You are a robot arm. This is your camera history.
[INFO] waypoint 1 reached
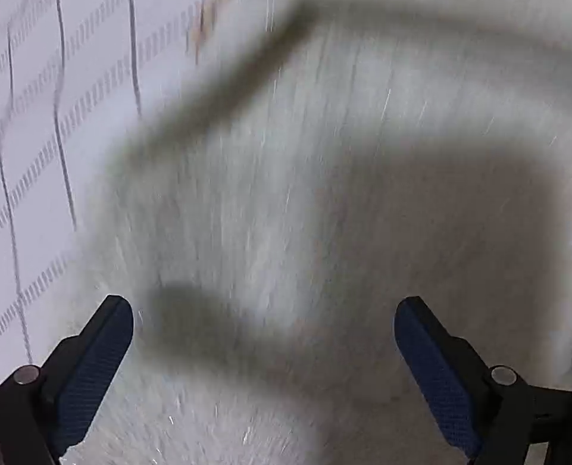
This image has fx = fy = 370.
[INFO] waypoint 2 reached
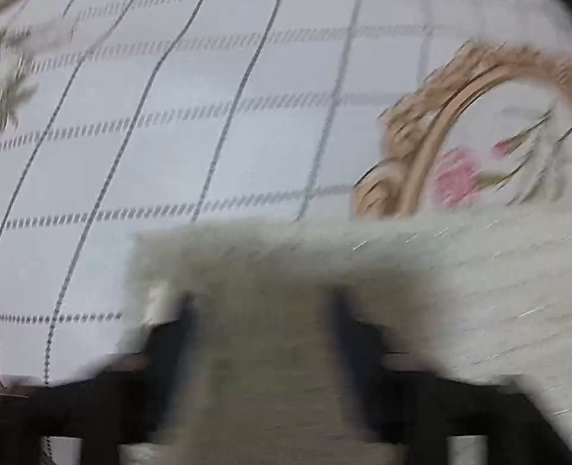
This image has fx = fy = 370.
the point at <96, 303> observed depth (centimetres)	18
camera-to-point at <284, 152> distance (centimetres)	20
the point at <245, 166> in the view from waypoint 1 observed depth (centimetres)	14
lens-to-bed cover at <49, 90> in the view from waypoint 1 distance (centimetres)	17
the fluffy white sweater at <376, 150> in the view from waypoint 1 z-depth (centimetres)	13
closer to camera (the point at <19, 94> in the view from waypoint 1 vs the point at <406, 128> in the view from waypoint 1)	point at <406, 128> in the view from waypoint 1
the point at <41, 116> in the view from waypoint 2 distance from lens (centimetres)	19
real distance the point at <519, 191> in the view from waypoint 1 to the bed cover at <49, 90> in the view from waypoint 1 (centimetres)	25
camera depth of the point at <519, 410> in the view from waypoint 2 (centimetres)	6
